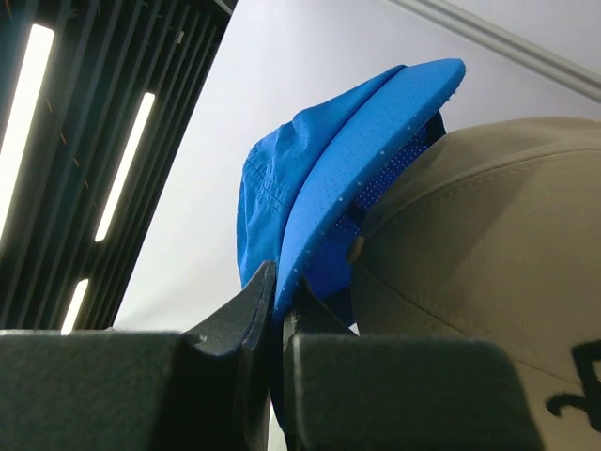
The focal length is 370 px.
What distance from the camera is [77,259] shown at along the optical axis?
275.5 centimetres

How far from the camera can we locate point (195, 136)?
2.732 feet

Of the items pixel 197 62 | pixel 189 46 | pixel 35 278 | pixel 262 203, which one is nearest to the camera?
pixel 262 203

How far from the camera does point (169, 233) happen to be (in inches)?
35.27

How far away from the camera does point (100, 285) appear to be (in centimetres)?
326.2

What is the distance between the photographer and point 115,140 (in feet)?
8.328

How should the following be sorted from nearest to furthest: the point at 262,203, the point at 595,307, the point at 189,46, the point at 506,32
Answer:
the point at 595,307, the point at 262,203, the point at 506,32, the point at 189,46

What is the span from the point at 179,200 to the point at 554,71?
0.815m

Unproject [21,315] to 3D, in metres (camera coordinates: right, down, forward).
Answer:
(-1.865, 0.621, 2.434)

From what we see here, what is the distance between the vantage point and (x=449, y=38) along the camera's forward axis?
0.700m

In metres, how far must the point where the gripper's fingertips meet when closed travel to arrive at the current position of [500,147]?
0.106

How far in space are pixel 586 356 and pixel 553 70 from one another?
0.740 meters

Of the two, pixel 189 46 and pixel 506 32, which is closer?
pixel 506 32

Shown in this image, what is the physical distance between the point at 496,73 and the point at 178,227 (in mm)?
759

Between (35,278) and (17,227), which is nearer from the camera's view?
(17,227)

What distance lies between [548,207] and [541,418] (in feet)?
0.246

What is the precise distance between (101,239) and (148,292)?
7.479 feet

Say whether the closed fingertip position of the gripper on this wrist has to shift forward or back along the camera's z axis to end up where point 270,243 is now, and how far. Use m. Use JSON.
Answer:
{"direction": "forward", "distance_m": 0.019}

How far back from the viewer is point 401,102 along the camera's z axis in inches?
4.92

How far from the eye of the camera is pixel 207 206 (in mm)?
861

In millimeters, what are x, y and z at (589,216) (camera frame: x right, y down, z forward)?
(100, -2, 124)

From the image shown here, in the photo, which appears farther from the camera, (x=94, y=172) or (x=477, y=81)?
(x=94, y=172)

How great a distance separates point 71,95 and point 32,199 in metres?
0.632

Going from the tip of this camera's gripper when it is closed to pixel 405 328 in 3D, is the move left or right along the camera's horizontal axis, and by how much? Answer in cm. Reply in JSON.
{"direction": "right", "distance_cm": 5.2}

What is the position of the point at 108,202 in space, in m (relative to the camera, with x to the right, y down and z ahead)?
(-1.422, -0.155, 2.725)

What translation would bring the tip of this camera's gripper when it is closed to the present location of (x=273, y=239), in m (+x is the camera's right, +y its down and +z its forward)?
(-0.005, -0.012, 0.018)

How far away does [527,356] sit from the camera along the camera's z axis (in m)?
0.123
